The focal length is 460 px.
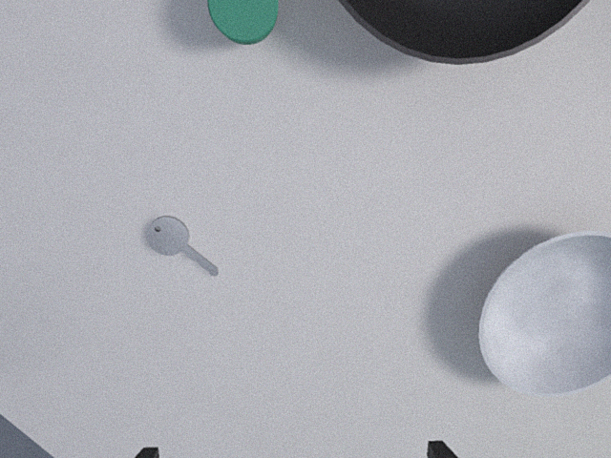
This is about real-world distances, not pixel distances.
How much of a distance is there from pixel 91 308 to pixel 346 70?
0.229 m

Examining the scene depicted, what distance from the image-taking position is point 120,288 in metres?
0.308

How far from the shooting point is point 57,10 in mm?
252

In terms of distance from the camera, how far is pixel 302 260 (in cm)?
31.1

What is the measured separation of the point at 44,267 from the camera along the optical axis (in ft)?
0.980

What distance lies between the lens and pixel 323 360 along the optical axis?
13.32 inches

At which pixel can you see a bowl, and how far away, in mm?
(552, 317), 337 mm

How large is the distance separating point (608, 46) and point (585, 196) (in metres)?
0.095

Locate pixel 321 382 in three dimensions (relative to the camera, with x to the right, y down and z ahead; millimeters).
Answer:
(12, 116, 344)

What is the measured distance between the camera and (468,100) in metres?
0.285

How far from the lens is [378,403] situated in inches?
13.97

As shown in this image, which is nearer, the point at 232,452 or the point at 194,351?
the point at 194,351

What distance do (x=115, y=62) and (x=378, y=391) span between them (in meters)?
0.290

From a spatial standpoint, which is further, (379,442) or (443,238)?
(379,442)

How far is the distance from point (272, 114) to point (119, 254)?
0.135 meters

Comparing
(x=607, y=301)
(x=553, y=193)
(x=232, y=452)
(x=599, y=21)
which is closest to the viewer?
(x=599, y=21)

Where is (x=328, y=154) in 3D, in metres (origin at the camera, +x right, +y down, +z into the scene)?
(0.015, -0.047, 0.289)

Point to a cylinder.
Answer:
(243, 19)

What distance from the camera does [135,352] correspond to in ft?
1.063

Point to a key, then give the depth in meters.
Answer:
[175,241], 0.296 meters
